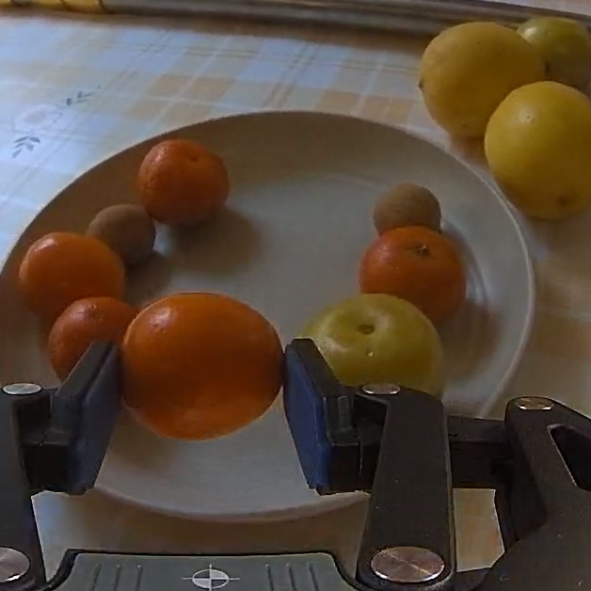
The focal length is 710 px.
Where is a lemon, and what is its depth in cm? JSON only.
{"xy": [551, 153], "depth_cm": 24.6}
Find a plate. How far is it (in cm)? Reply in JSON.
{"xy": [289, 239], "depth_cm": 28.5}
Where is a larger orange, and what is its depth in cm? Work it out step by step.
Location: (64, 268)
Endpoints: (20, 288), (116, 254)
Apparent size = √((116 - 20)² + (288 - 254)²) = 102 px
Physical size ≈ 3.8 cm
Distance = focal length × physical size / apparent size = 710 × 3.8 / 102 = 26.5 cm
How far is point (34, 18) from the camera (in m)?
0.54
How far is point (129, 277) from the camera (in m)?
0.29
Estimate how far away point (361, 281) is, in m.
0.24
